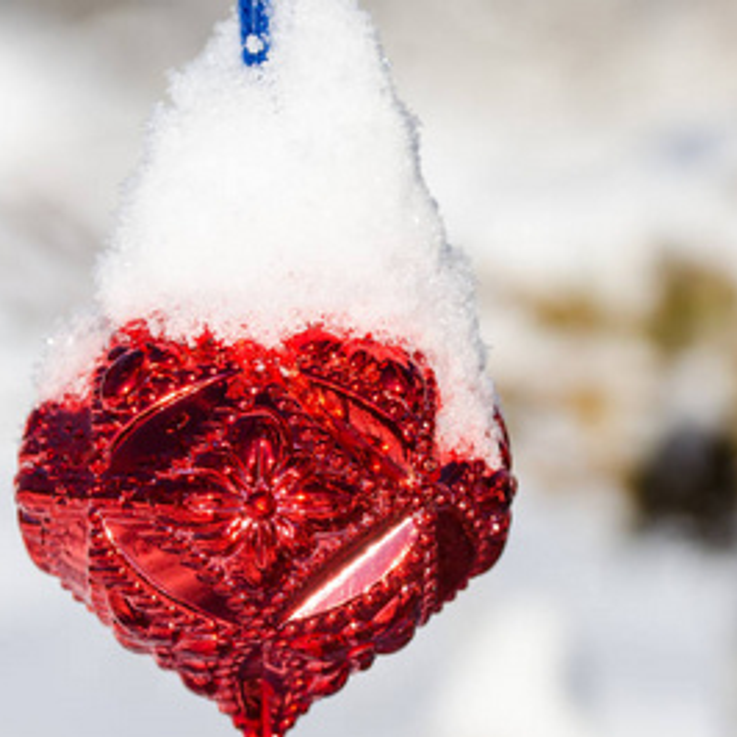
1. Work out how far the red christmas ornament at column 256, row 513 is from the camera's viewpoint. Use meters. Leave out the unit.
0.287
